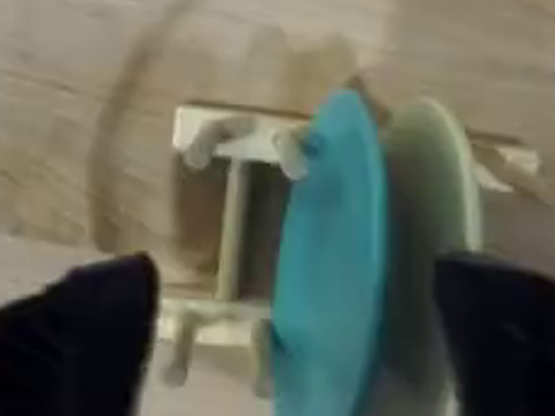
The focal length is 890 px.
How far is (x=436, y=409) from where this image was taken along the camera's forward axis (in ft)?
0.711

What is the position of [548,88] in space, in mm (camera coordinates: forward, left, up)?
(314, -96, 42)

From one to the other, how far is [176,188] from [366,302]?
0.384 ft

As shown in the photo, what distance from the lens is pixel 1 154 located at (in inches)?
12.52

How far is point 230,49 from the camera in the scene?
312 millimetres

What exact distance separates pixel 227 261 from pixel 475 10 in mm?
123

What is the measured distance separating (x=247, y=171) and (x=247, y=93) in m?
0.028

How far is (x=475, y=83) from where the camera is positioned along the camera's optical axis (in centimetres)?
31.4

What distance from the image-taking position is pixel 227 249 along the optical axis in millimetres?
314

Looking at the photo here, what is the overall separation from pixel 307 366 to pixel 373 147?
0.262 ft

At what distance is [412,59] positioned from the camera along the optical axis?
31.2cm

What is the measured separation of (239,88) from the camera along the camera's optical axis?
1.031 ft

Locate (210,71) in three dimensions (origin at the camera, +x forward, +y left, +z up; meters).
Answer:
(0.313, 0.023, 0.048)

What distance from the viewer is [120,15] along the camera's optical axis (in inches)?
12.19

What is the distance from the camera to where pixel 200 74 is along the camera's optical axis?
1.028ft

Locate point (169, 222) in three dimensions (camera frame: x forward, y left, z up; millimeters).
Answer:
(323, 39, -5)

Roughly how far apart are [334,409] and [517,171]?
12.7 centimetres
